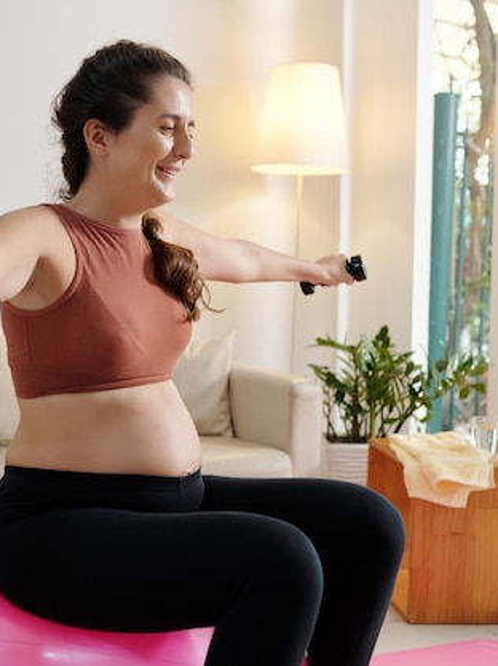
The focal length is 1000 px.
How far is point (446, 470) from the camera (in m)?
2.67
